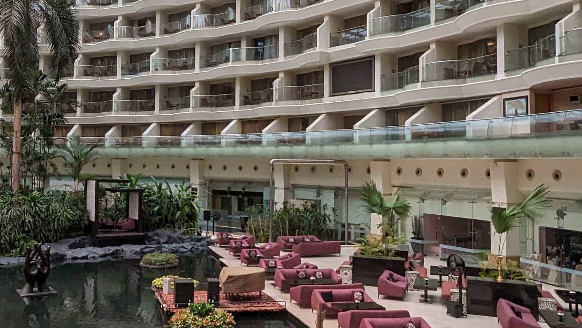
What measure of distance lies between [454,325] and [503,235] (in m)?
8.22

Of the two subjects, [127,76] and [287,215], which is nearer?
[287,215]

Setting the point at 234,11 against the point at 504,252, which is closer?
the point at 504,252

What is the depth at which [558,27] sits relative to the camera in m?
24.2

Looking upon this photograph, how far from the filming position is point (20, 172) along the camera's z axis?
3048 cm

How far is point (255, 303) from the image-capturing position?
59.4 ft

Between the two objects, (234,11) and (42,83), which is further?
(234,11)

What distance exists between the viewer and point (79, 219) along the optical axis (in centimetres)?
2885

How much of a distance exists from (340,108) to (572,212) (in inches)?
616

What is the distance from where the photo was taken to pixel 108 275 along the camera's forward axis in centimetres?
2317

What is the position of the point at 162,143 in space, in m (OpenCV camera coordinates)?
(-9.56, -1.47, 41.81)

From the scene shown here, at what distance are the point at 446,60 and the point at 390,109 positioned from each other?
4.96 m

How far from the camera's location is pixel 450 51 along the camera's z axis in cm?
3125

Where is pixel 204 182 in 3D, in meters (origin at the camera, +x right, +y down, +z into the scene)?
(-6.49, 1.35, 42.15)

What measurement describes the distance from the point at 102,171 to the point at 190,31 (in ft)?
46.2

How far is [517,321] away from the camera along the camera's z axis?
14.9 metres

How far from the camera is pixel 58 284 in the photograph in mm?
20847

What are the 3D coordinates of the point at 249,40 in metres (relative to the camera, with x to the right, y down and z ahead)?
(-3.20, -8.90, 42.15)

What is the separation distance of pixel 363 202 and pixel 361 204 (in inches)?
5.5

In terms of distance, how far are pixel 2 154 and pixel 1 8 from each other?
62.0ft

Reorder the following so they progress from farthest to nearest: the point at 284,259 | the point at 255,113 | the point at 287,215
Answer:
the point at 255,113
the point at 287,215
the point at 284,259

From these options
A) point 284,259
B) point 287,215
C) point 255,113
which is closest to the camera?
point 284,259

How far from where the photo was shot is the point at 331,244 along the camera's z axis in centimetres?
2749
